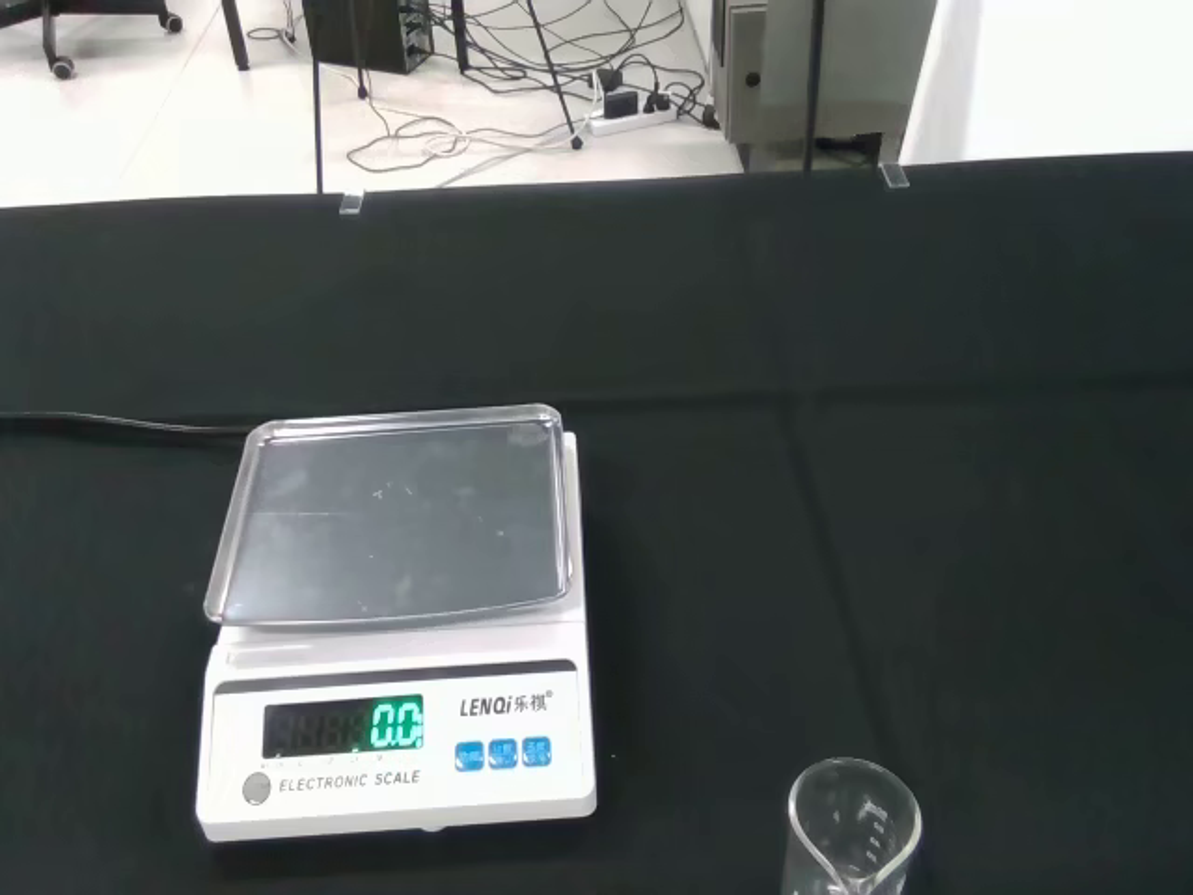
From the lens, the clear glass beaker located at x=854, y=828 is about 51 cm away.
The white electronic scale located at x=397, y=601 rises 7 cm from the table.
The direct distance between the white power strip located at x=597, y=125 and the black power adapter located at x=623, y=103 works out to 11 cm.
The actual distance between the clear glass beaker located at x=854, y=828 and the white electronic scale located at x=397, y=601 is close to 24 cm.
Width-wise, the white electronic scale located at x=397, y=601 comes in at 18 cm.
